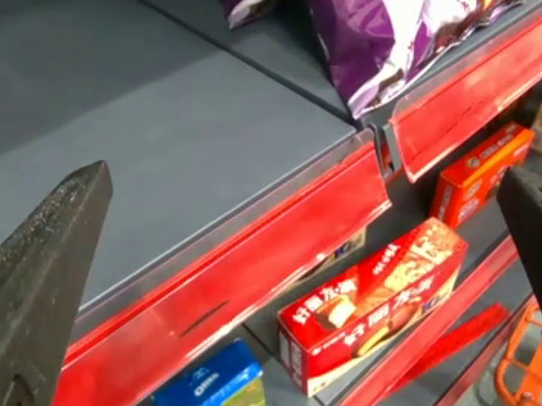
### Distance of the point at (527, 321) from camera < 2000 mm?
yes

### How far does the point at (467, 389) lie from the point of view of this shot?
1061 mm

### The point at (419, 260) vs the point at (92, 83), which is nearer the lens?
the point at (92, 83)

### Between the point at (457, 264) and the point at (258, 5), which is nearer the lens?
the point at (258, 5)

### Distance between the point at (202, 386) and the point at (457, 264) please
347 mm

### From this vantage point, how far off is the point at (202, 386)?
469 mm

### Could you tell me how far apart the point at (527, 321) and the point at (419, 260) really are?
629 mm

### What is the direct line distance between the point at (467, 389) and the point at (92, 83)?
1019 mm

